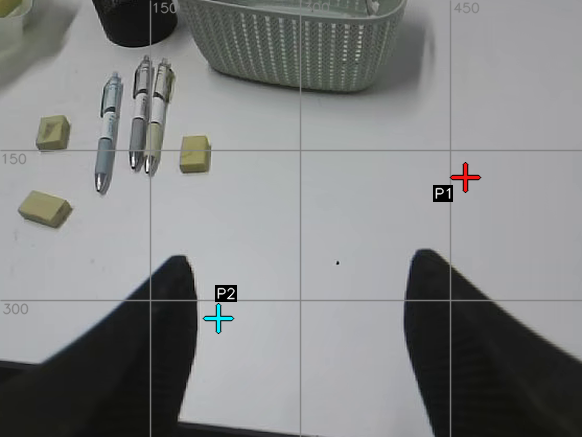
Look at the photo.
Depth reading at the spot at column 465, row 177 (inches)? 15.9 inches
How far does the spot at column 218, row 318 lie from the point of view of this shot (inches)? 13.8 inches
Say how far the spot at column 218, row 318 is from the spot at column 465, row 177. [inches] 8.6 inches
